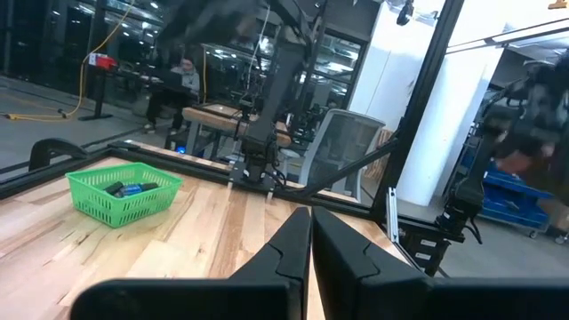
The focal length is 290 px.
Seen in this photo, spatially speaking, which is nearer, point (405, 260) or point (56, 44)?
point (405, 260)

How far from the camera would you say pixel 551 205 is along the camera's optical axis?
13.757ft

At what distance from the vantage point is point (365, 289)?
0.053m

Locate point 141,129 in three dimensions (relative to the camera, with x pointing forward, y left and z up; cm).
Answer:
(377.0, 190.4, 44.1)

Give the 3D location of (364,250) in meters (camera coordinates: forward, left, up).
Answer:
(0.068, -0.019, -0.021)

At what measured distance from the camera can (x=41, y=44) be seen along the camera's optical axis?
12.282 ft

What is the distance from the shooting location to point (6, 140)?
2.621 meters

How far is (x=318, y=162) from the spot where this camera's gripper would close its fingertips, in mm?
1714

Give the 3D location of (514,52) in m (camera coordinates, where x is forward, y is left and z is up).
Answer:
(3.882, -3.111, 1.514)

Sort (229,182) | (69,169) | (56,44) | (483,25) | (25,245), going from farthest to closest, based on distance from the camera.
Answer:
(56,44), (483,25), (229,182), (69,169), (25,245)

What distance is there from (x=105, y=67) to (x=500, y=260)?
5158 mm

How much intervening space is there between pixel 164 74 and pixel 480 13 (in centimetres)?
389.5

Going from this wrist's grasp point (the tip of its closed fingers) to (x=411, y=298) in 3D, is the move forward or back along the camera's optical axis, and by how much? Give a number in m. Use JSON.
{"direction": "back", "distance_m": 0.072}

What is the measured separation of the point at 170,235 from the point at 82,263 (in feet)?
0.428

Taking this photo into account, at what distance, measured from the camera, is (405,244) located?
2.740 ft

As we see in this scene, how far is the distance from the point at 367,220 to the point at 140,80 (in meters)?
3.753

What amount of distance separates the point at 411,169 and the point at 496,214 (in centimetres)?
172.9

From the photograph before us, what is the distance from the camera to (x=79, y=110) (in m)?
3.841

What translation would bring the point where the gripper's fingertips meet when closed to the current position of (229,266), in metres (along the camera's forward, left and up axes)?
(0.323, 0.095, -0.137)

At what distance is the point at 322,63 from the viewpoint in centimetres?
381.0

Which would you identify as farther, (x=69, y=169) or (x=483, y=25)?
(x=483, y=25)

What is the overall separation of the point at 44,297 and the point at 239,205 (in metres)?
0.391

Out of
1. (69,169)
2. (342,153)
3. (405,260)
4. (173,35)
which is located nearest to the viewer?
(173,35)

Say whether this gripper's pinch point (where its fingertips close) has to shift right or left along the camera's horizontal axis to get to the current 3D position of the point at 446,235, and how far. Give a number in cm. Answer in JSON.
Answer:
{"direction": "right", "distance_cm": 46.2}

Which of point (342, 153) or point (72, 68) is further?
point (72, 68)

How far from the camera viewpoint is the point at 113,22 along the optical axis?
139.68 inches

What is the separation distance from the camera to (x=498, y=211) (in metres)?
4.250
